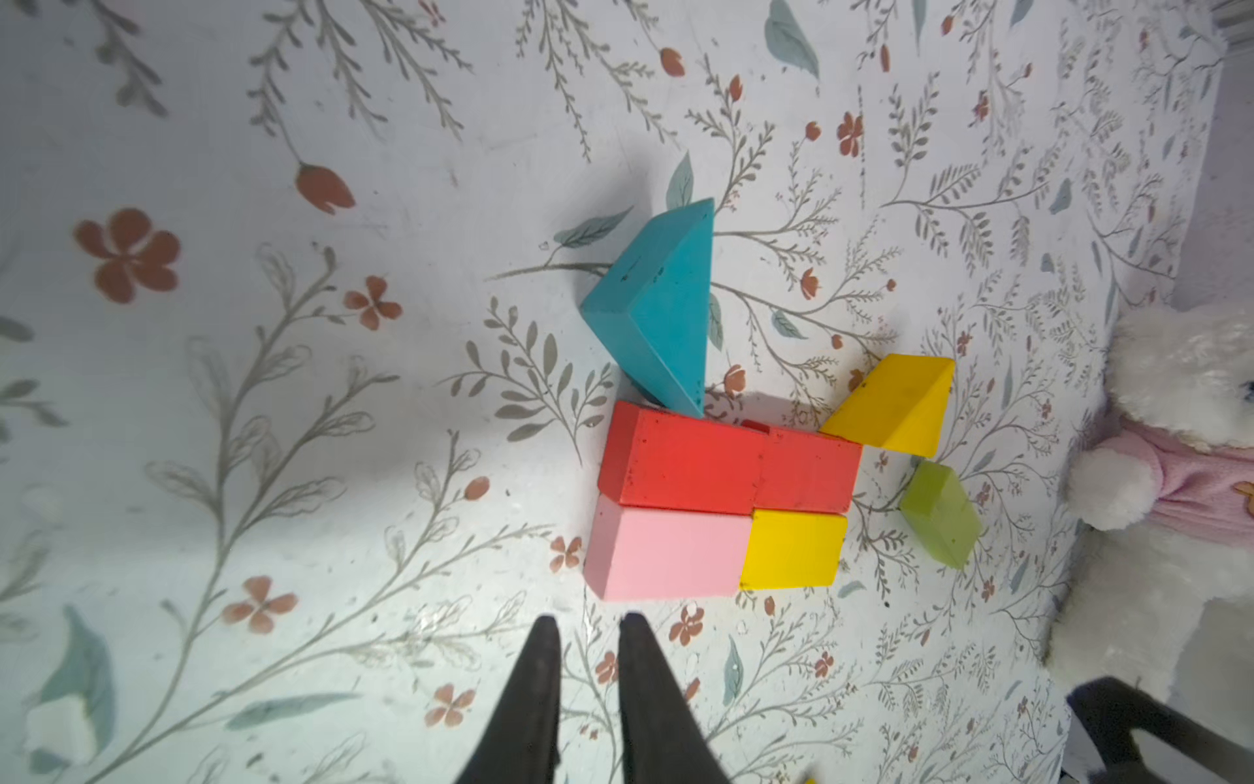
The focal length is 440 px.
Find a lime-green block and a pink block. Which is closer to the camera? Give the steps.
Lime-green block: pixel (938, 510), depth ≈ 22.8 cm
Pink block: pixel (659, 553), depth ≈ 14.6 cm
Compare the depths: 14.6 < 22.8
Closer to the camera: pink block
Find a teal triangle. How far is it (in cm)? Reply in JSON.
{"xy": [646, 308], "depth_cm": 11.3}
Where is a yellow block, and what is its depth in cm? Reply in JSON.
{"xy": [890, 415], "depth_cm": 18.2}
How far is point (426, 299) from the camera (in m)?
0.12
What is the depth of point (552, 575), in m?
0.15
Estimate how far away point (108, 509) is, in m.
0.09
